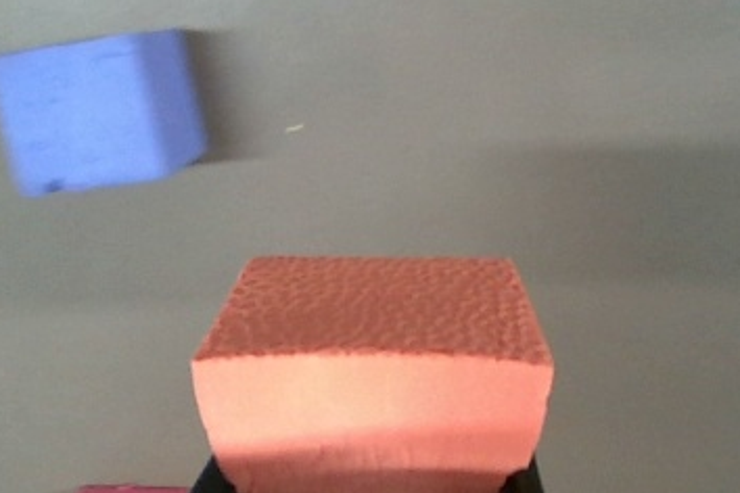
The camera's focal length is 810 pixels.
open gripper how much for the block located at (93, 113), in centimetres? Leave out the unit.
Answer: 5.6
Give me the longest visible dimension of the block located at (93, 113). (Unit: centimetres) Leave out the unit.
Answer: 8.2
